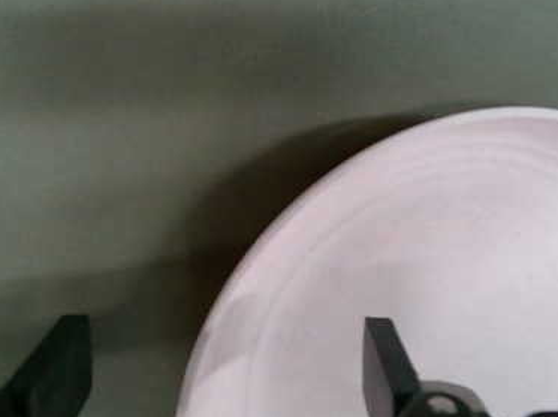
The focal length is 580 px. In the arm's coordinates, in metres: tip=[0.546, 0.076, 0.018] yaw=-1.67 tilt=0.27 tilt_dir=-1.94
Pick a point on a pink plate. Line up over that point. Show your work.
Pink plate: pixel (545, 262)
Going straight down, the gripper lands at: (221, 352)
Offset right in the image ≈ 0.124 m
Offset up in the image ≈ 0.009 m
Image right, in the arm's axes = (cos(yaw), sin(yaw)) = (cos(-1.67), sin(-1.67)) = (-0.099, -0.995)
Image up, in the arm's axes = (-sin(yaw), cos(yaw)) = (0.995, -0.099)
Move = offset right × image right + offset up × image up = 0.124 × (-0.099, -0.995) + 0.009 × (0.995, -0.099) = (-0.003, -0.124) m
Goal = tip + move = (0.546, 0.076) + (-0.003, -0.124) = (0.543, -0.048) m
Distance to move = √((-0.003)² + (-0.124)²) = 0.124 m
Lined up before the move (within 0.02 m)? 0.124 ≥ 0.02, so no
